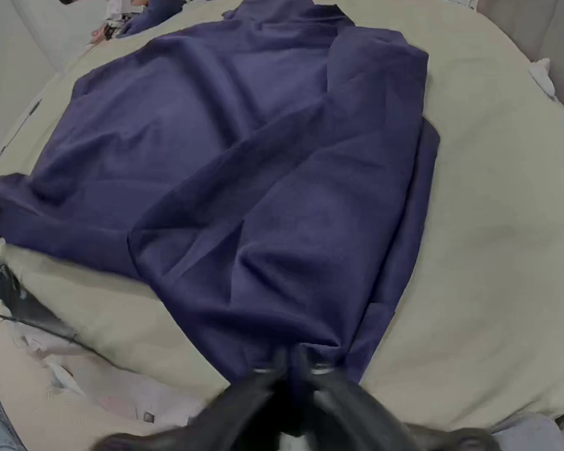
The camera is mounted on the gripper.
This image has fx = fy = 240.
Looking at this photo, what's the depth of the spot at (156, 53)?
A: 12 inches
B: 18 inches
A
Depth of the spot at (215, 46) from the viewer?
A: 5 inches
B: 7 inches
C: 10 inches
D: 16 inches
C
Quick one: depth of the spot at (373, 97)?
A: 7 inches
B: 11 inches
A
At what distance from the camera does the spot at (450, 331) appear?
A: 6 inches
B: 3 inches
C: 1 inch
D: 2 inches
A
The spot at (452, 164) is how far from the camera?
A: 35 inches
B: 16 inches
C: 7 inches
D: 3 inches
C
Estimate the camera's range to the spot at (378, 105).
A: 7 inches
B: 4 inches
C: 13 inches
A
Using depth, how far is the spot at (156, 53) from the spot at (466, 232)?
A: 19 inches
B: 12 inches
A
